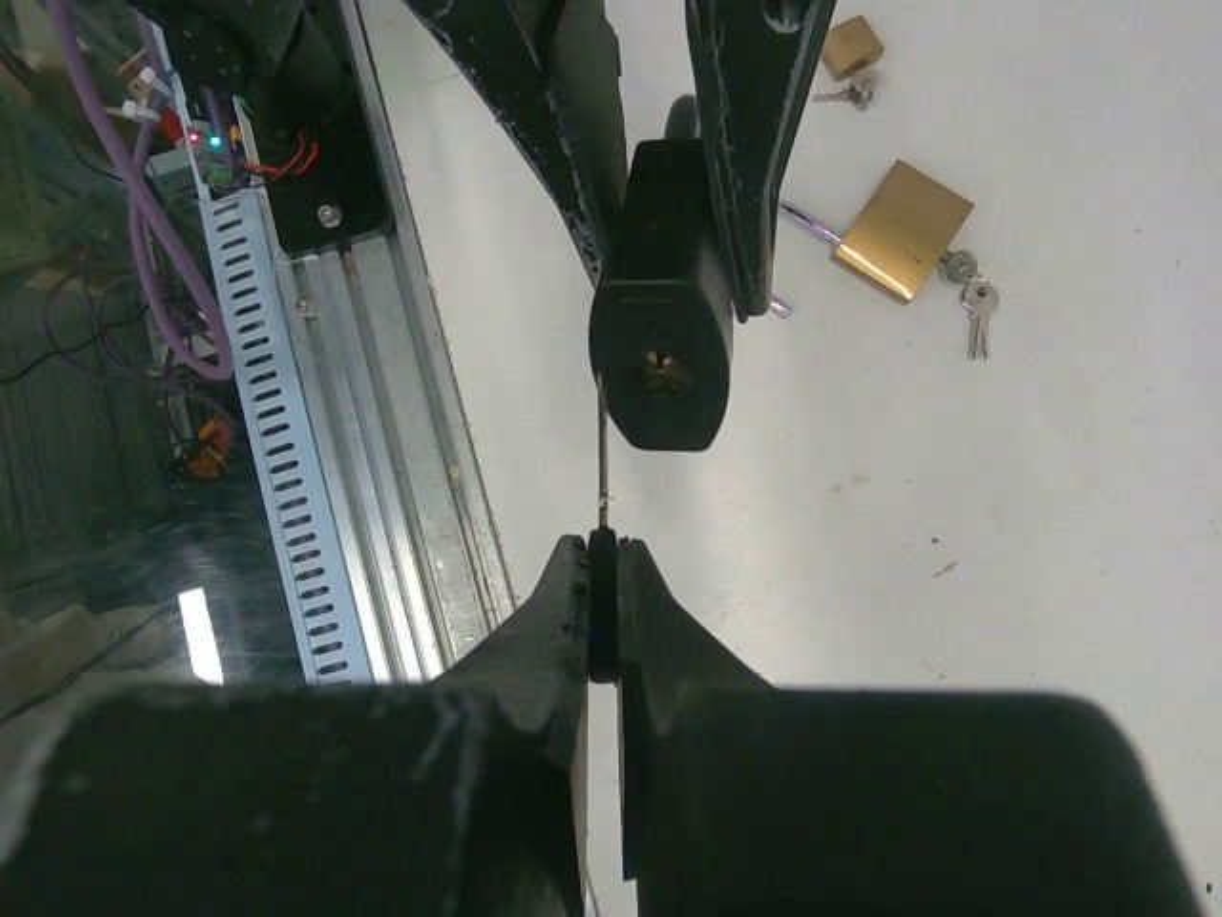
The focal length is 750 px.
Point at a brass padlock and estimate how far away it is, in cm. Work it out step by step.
Pixel: (909, 224)
Opposite edges: (871, 282), (935, 182)
Size in the image = sqrt((935 - 871)^2 + (282 - 182)^2) = 119 px
True size: about 6.7 cm
Distance = focal length * true size / size in the image = 750 * 6.7 / 119 = 42.2 cm
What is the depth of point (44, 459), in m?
1.173
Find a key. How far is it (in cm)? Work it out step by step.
Pixel: (982, 300)
Opposite edges: (979, 277), (979, 358)
Size in the image = 358 - 277 = 81 px
True size: about 4.5 cm
Distance = focal length * true size / size in the image = 750 * 4.5 / 81 = 41.7 cm
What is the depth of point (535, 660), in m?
0.085
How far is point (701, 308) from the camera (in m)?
0.142
